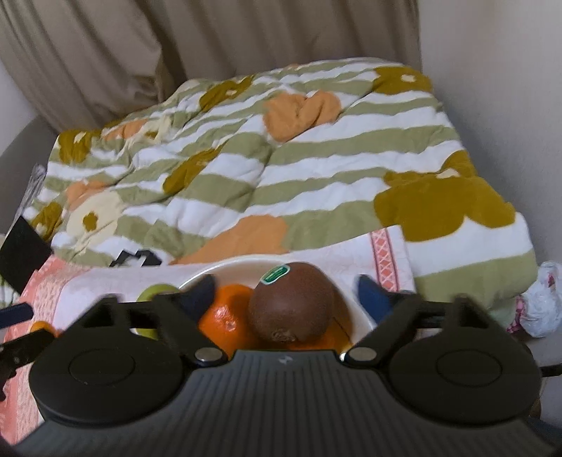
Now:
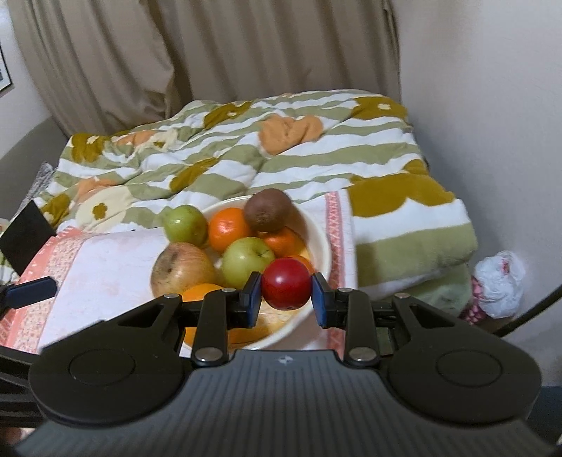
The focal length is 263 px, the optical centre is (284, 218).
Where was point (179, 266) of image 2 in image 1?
hidden
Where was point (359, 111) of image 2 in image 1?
[380, 84]
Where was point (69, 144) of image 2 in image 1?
[56, 145]
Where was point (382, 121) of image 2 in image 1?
[409, 96]
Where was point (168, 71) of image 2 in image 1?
[155, 51]
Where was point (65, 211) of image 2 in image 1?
[58, 220]
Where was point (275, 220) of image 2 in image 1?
[307, 334]
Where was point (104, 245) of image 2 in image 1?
[82, 298]
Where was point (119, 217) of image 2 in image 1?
[110, 228]
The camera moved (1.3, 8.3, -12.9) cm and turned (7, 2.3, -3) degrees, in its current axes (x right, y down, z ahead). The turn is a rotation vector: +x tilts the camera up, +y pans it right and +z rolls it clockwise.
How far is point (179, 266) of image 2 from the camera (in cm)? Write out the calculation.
Match in image 1: hidden, so can't triangulate
Estimated depth ≈ 22.9 cm
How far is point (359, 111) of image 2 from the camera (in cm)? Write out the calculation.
Match in image 1: (380, 84)
Lens distortion: too large to triangulate
Estimated depth ≈ 88.7 cm
